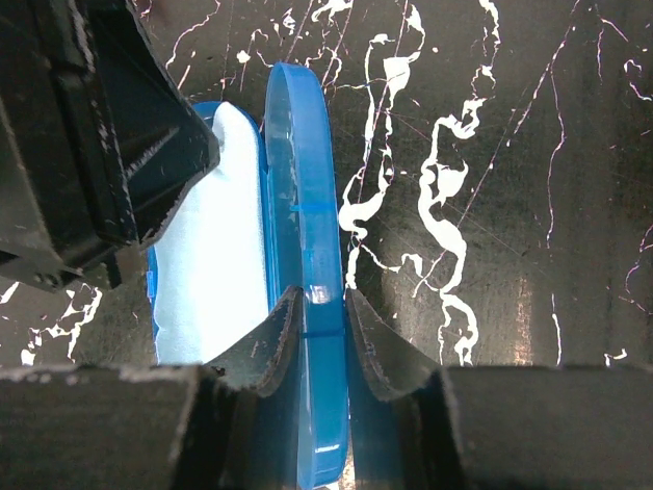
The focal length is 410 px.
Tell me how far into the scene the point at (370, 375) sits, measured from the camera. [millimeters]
Approx. 74 mm.
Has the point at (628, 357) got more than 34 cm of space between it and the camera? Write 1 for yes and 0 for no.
0
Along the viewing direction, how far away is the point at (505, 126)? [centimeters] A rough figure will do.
Approx. 20 cm.
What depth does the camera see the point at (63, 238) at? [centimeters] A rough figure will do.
Approx. 8 cm.
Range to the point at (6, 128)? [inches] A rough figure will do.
Approx. 3 in.
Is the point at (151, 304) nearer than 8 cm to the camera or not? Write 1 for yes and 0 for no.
0
